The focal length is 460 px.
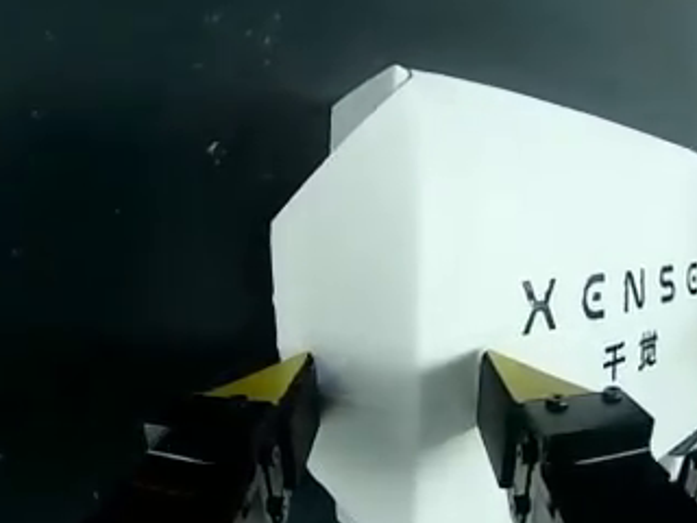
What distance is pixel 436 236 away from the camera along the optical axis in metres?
0.11

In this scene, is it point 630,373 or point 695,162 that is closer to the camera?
point 630,373

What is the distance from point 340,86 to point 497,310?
0.279 feet

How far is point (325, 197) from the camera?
0.12 meters

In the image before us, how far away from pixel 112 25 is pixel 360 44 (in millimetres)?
82

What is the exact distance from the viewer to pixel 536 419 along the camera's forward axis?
0.08 m

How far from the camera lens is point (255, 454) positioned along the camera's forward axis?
7.8 centimetres

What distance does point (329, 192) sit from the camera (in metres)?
0.12

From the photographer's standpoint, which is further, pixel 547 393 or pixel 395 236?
pixel 395 236

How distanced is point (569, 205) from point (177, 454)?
0.13 m

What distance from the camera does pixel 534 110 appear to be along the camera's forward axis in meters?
0.12

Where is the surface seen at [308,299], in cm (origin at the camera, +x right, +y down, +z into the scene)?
(-1.1, 1.0, 12.5)

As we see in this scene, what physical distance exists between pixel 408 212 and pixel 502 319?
4.1 centimetres

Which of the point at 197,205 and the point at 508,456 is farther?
the point at 197,205

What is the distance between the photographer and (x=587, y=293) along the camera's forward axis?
0.449 feet

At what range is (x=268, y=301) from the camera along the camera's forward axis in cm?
13.4

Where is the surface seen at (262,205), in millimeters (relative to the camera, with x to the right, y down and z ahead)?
(-25, -16, 132)

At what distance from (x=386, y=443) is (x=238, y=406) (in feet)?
0.14

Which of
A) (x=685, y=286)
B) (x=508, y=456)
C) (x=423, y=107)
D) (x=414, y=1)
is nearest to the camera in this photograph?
(x=508, y=456)

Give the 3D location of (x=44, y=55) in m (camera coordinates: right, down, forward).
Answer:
(-0.089, -0.054, 0.101)

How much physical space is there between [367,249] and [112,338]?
0.245 ft

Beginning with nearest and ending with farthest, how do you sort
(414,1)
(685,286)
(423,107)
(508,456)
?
1. (508,456)
2. (423,107)
3. (414,1)
4. (685,286)

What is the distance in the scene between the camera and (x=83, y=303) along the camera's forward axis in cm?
11.1
